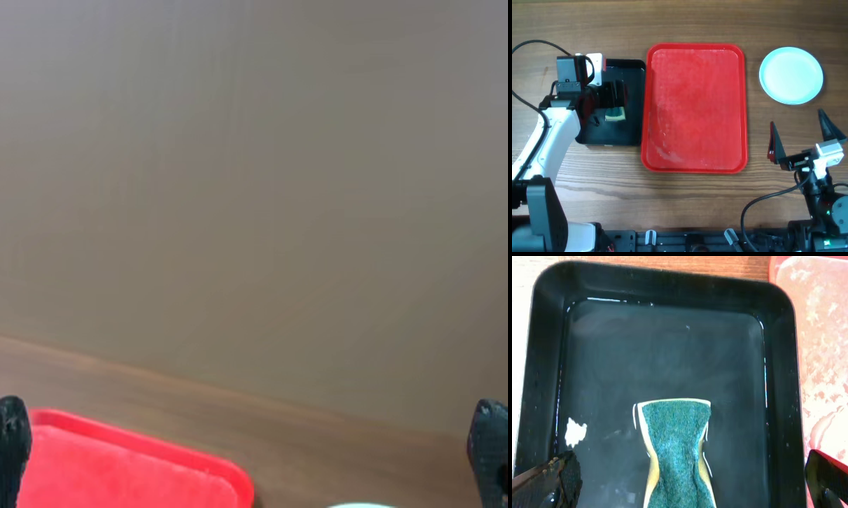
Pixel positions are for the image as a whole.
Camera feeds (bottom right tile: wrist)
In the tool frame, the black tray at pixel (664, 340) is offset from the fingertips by 2.3 cm to the left, 1.9 cm up and 12.0 cm forward.
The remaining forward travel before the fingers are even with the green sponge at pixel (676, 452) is 4.8 cm.
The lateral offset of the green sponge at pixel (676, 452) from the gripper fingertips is 1.0 cm to the left.
